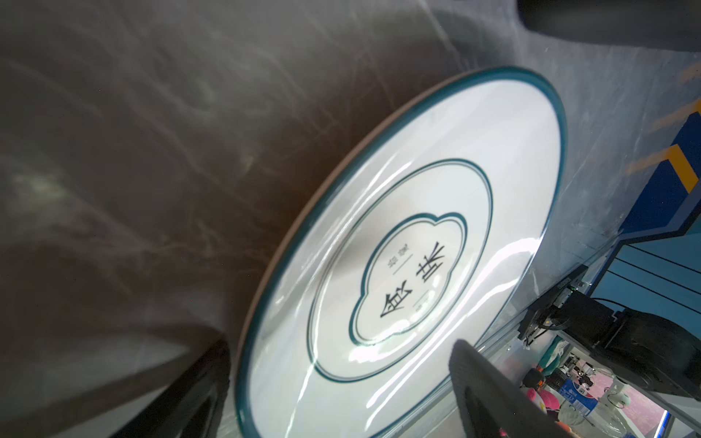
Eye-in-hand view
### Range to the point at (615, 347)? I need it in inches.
13.5 inches

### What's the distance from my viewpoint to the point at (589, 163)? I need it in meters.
0.239 meters

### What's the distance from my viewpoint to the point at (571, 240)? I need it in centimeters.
32.8 centimeters

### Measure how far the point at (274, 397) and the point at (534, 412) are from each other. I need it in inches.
3.5 inches

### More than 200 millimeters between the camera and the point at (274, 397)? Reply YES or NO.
NO

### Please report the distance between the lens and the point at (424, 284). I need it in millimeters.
141 millimeters

